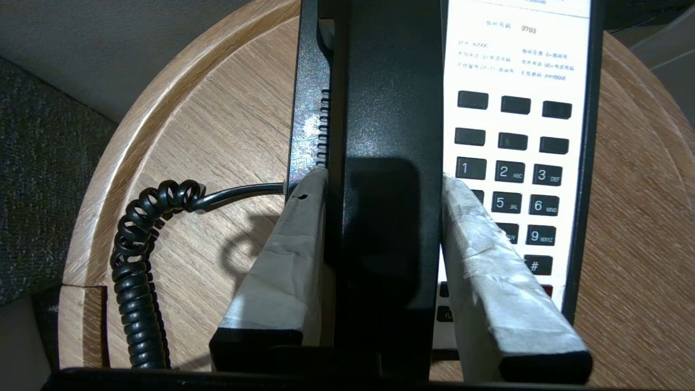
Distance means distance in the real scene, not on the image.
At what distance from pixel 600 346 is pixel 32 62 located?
0.59m

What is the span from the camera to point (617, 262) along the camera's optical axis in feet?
0.75

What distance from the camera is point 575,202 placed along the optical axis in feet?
0.56

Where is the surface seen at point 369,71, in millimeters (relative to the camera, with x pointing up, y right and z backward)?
(37, 6, -103)

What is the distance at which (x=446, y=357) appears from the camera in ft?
0.58

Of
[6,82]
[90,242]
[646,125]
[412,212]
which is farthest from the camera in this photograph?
[6,82]

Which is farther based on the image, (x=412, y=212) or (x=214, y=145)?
(x=214, y=145)

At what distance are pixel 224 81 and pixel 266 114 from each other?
0.03 m

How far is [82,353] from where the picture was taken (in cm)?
17.5

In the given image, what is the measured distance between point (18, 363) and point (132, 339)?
340mm

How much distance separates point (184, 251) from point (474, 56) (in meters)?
0.18

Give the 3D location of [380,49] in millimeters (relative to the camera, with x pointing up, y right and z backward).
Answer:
(44, 10, -104)

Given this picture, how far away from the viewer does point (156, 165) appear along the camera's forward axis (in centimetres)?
19.6

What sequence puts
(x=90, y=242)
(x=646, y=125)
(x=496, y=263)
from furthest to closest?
(x=646, y=125) → (x=90, y=242) → (x=496, y=263)

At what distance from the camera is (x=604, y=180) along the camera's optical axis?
22.5 cm

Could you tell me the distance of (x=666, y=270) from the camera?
23.4 cm

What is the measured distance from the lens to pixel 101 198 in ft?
0.60

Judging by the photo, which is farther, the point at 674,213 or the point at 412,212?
the point at 674,213

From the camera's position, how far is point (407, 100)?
0.10m

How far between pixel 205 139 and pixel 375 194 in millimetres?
143

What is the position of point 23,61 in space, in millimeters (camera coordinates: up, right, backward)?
(148, -351, -377)

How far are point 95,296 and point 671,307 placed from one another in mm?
356

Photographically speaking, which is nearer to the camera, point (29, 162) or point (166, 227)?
point (166, 227)
